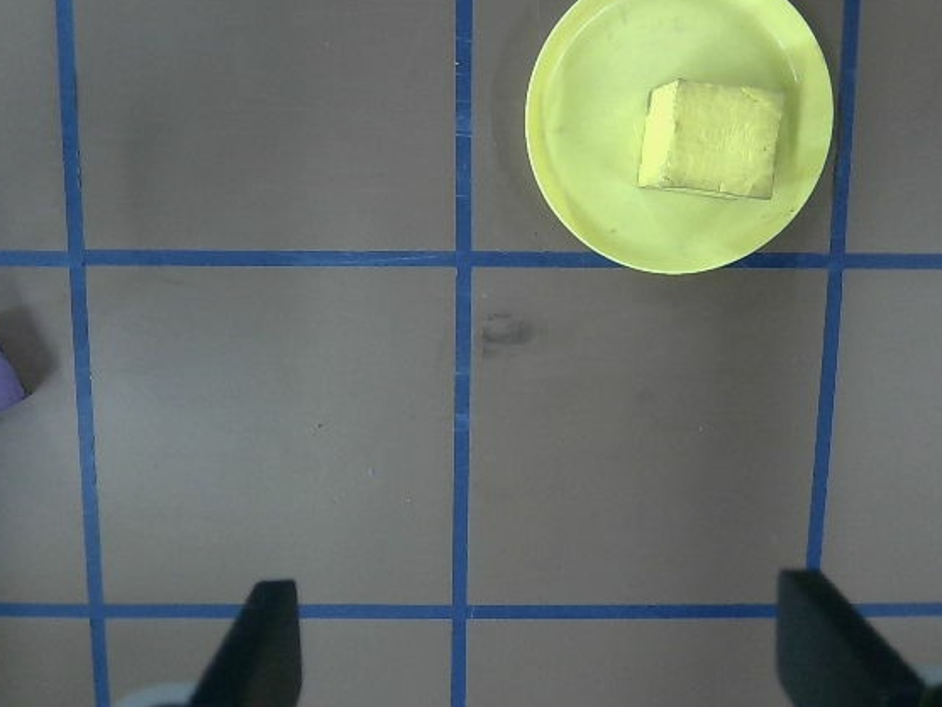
**Question:** If told to leave out the narrower object, which of the yellow block at (710, 139) or the yellow plate at (588, 122) would you keep?
**Answer:** the yellow plate

**Question:** Between saying the yellow block at (710, 139) is on the photo's right and saying it is on the photo's left, which is accurate, the second or the first?
**Answer:** the first

